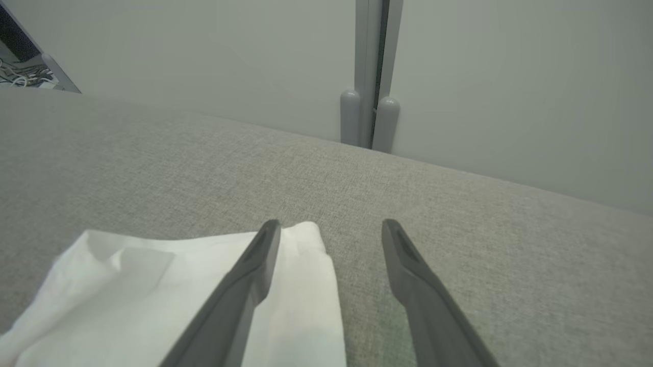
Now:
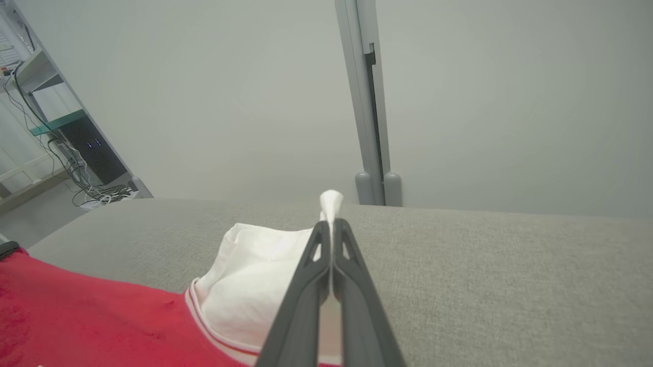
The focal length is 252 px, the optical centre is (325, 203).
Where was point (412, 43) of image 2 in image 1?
out of view
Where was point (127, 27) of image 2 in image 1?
out of view
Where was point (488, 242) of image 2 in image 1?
[558, 258]
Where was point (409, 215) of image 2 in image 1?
[429, 182]
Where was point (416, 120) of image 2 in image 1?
[444, 22]
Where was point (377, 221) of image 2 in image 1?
[376, 185]
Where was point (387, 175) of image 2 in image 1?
[384, 101]
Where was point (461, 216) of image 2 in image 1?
[512, 197]
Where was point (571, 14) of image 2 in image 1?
out of view
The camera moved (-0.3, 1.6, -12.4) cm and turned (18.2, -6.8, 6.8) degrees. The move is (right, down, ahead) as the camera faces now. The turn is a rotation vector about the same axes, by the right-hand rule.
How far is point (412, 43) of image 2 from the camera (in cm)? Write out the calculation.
Same point in image 1: out of view, so can't triangulate
Estimated depth ≈ 42.2 cm
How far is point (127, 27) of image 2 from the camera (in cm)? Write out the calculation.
Same point in image 1: out of view, so can't triangulate
Estimated depth ≈ 62.9 cm
